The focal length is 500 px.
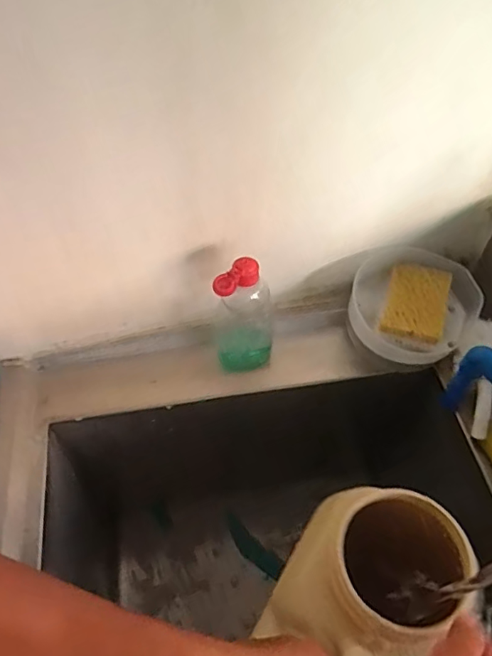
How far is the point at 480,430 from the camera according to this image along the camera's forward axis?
54.6 centimetres

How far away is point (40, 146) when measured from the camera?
0.385 m

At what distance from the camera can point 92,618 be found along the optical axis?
331 mm

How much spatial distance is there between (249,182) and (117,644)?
0.407m

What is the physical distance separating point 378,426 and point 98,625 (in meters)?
0.517

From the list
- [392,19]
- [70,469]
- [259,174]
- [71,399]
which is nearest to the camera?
[392,19]

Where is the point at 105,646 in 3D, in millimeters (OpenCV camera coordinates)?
(-89, 202, 324)

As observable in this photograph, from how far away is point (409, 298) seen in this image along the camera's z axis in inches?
23.70

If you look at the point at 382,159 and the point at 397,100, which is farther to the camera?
the point at 382,159

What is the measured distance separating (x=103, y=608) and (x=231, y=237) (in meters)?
0.361

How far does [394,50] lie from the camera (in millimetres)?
429

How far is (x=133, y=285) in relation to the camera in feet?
1.815

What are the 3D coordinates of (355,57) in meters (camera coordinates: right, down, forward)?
(0.094, -0.232, 0.428)

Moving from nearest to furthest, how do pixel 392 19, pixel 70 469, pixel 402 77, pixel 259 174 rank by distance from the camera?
1. pixel 392 19
2. pixel 402 77
3. pixel 259 174
4. pixel 70 469

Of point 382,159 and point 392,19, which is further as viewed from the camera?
point 382,159

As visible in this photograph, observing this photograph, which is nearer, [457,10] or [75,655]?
[75,655]

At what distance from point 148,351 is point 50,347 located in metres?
0.116

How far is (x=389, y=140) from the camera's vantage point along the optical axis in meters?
0.501

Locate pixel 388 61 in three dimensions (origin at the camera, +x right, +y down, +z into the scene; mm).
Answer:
(125, -234, 436)

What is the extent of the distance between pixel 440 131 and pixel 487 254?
0.191 metres

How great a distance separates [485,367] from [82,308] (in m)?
0.427

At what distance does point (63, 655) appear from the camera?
320mm

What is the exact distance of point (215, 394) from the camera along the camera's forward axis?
23.54 inches
